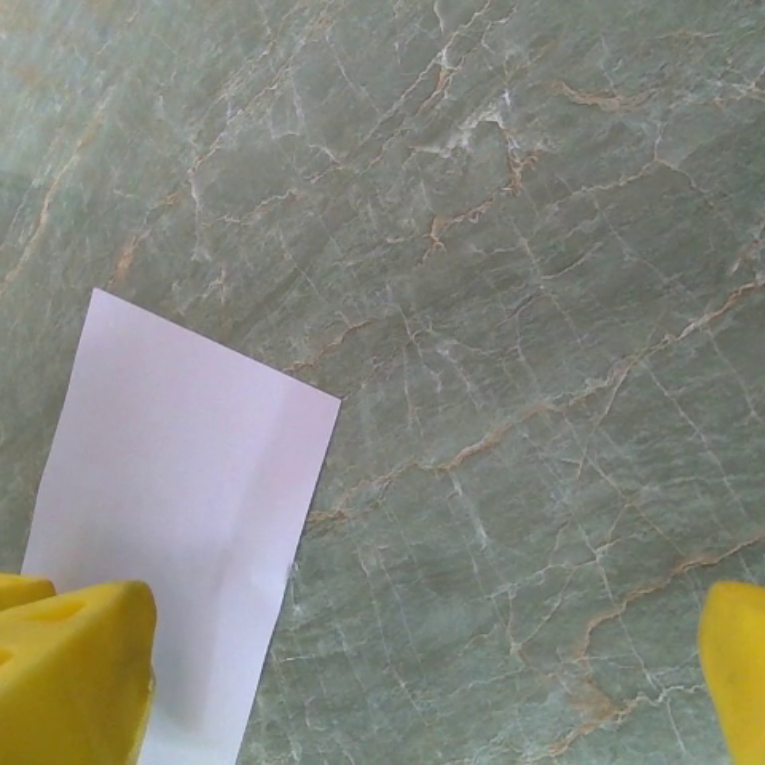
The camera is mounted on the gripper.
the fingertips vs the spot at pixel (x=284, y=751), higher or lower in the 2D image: Higher
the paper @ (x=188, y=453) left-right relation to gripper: Left
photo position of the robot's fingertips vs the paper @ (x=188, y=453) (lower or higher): Lower
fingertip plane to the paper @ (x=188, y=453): 0.15 m
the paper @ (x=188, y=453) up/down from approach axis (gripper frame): 0.07 m down
